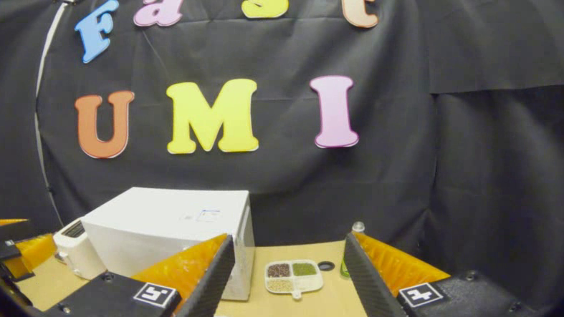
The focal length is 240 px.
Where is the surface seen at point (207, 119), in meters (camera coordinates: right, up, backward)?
(-0.279, 0.165, -0.812)

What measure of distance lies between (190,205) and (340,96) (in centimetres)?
66.2

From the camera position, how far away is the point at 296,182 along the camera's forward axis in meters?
0.853

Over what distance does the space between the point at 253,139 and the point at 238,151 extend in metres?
0.077

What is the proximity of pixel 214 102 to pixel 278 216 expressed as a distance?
55.5 centimetres

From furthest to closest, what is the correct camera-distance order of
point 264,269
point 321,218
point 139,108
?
point 321,218 > point 139,108 > point 264,269

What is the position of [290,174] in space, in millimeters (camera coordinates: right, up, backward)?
(32, -69, -845)

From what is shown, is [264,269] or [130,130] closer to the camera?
[264,269]

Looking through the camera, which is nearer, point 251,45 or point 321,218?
point 251,45

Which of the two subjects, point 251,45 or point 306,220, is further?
point 306,220

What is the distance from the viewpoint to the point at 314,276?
587mm

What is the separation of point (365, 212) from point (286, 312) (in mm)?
592

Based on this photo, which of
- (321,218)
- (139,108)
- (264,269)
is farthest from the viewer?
(321,218)

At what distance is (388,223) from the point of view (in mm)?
913

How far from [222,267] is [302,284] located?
1.826 feet

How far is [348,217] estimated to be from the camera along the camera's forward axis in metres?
0.896

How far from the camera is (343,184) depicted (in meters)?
0.870

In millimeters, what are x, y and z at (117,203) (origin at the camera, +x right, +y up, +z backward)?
(-500, -162, -552)

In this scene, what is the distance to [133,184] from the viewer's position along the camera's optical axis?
772 mm

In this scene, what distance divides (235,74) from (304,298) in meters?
0.861

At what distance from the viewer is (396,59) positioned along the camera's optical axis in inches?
30.98

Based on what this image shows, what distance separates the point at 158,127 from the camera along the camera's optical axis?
0.768m

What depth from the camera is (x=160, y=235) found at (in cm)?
41.2
